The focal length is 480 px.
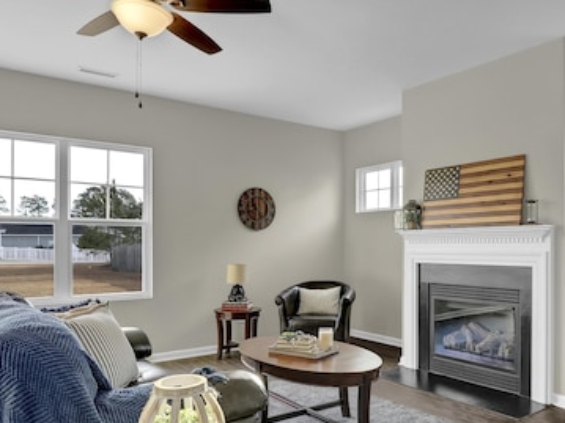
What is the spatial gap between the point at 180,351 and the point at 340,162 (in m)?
3.20

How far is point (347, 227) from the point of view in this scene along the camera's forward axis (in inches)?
257

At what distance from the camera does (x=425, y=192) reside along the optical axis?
14.8 feet

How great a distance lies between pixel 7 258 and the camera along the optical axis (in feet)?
15.0

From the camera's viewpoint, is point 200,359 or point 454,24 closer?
point 454,24

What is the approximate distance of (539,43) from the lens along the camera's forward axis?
364cm

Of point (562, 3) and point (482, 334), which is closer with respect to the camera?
point (562, 3)

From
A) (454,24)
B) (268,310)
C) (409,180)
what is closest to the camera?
(454,24)

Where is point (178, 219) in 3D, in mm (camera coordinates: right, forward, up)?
(-1097, 5317, -98)

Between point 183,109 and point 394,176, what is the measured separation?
257cm

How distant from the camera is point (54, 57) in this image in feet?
14.0

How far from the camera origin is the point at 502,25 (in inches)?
134

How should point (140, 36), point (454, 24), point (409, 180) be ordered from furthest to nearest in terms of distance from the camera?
point (409, 180), point (454, 24), point (140, 36)

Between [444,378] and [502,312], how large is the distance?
2.71ft

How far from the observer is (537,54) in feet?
12.1

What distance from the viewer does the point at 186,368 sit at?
4645mm

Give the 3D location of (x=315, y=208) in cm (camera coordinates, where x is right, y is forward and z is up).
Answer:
(45, 631, 3)

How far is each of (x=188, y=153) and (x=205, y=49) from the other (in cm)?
251

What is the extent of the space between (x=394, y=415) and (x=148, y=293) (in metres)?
2.89

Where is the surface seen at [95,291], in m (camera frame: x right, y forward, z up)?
(-1.82, 4.89, -0.80)

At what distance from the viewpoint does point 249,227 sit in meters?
5.74

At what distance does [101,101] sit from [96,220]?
3.87 ft

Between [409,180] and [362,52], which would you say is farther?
[409,180]
